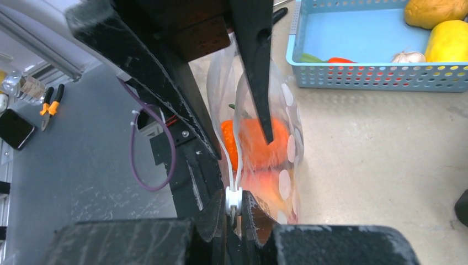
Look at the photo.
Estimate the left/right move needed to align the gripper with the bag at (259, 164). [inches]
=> 0.8 in to the right
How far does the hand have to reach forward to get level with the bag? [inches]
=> About 1.8 in
